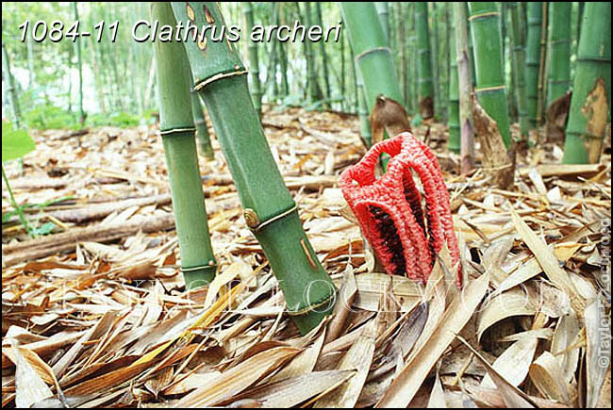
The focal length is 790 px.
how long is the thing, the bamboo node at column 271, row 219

~3.8 centimeters.

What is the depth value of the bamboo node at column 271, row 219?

~56.1 centimeters.

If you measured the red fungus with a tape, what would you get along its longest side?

~10.8 centimeters.

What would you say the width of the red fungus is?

~7.1 centimeters.

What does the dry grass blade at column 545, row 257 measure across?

~1.2 centimeters.

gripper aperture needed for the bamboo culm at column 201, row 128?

~2.2 centimeters.

